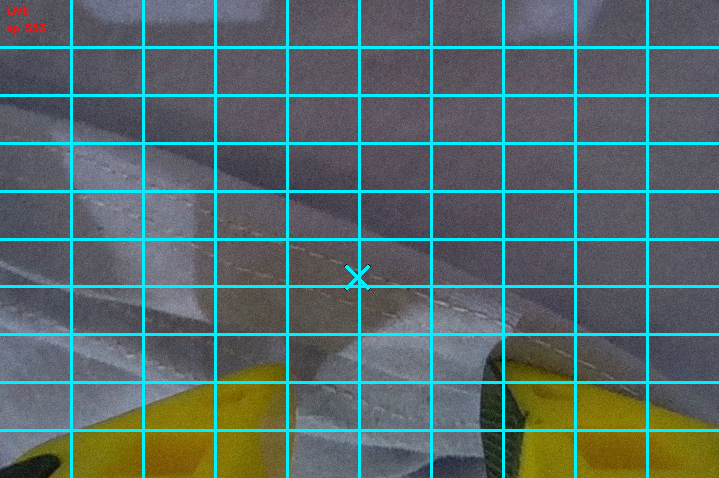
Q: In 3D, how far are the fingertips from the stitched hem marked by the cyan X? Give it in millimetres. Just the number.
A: 22
